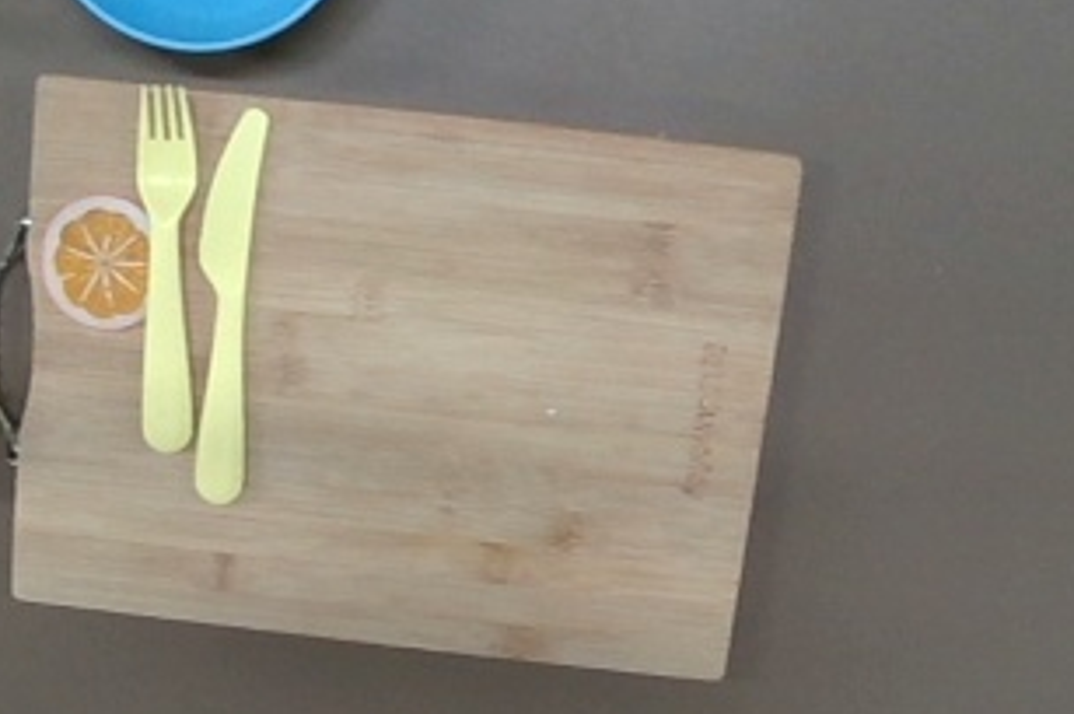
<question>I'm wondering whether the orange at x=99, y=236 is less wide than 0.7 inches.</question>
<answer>no</answer>
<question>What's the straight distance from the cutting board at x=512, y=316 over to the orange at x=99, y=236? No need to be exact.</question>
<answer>around 7 inches</answer>
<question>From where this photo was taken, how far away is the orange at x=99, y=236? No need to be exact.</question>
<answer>around 23 inches</answer>
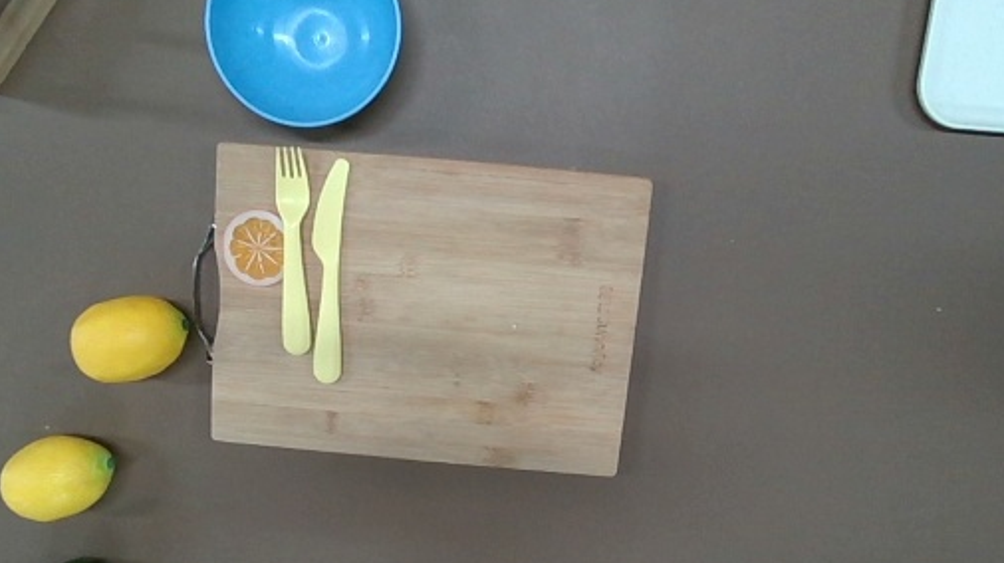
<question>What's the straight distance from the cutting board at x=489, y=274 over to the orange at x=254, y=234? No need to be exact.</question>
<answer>around 7 inches</answer>
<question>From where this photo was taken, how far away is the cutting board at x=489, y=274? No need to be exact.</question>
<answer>around 23 inches</answer>
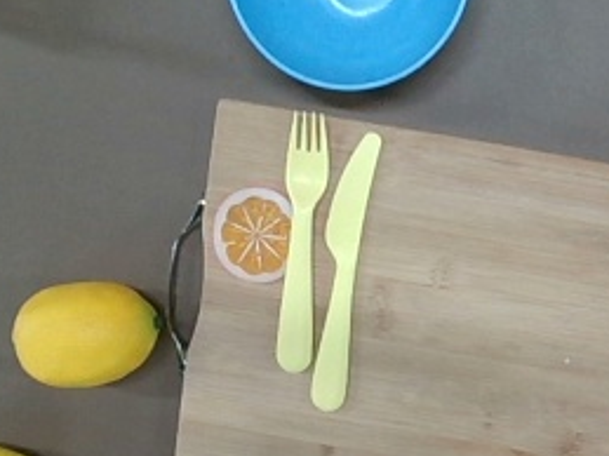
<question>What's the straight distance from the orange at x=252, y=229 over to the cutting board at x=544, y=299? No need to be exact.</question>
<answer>around 7 inches</answer>
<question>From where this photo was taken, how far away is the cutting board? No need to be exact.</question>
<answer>around 22 inches</answer>
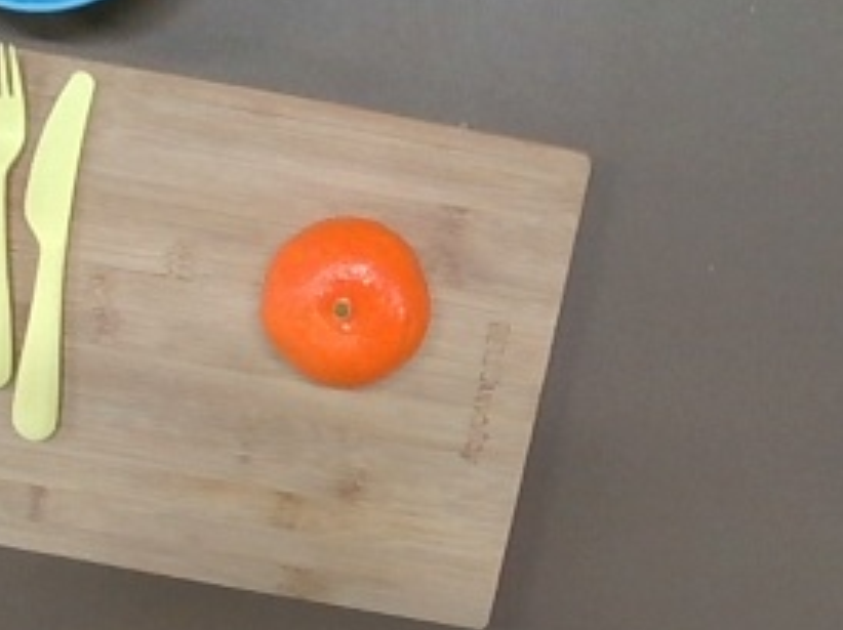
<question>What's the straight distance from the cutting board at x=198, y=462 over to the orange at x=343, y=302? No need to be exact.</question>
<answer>around 5 inches</answer>
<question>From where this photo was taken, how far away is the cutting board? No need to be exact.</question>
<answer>around 23 inches</answer>
